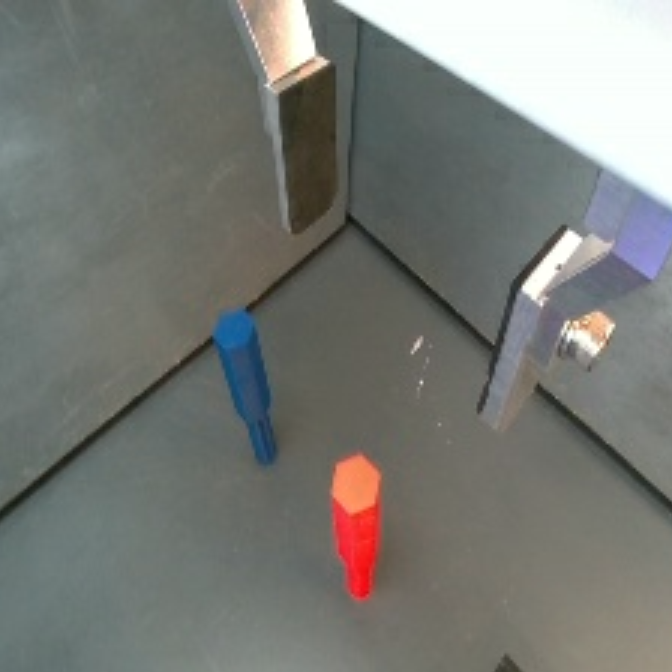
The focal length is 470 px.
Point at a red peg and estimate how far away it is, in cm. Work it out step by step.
Position in the image: (355, 481)
Edge pixels: (334, 526), (379, 526)
Span in the image = 379 − 334 = 45 px
Real span ≈ 2.1 cm
Distance = focal length × real span ÷ span in the image = 470 × 2.1 ÷ 45 = 21.9 cm
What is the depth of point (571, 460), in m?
0.330
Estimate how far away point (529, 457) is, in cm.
33.1
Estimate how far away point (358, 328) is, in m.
0.388
